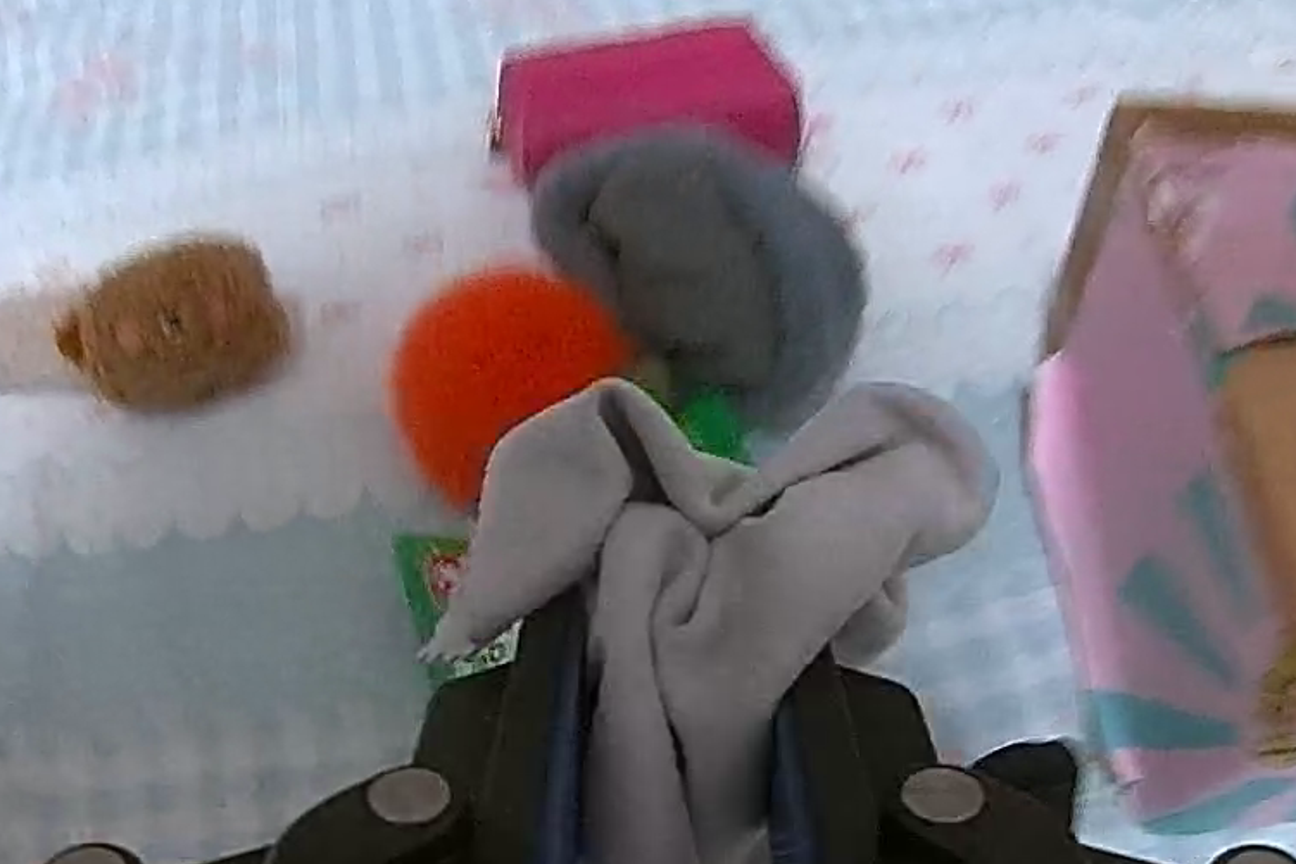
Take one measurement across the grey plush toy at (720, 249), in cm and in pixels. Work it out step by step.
Real size ≈ 6.4 cm
Opposite edges: (629, 335), (796, 179)
Size in pixels = √((796 - 629)² + (335 - 179)²) = 229 px
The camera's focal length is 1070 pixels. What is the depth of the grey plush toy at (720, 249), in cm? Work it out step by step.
Depth = focal length · real size / size in pixels = 1070 · 6.4 / 229 = 29.9 cm
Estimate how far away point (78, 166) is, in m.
0.372
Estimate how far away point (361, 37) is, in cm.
42.5
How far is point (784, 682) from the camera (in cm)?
9.8
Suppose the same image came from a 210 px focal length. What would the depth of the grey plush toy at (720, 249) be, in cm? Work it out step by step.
Depth = focal length · real size / size in pixels = 210 · 6.4 / 229 = 5.9 cm
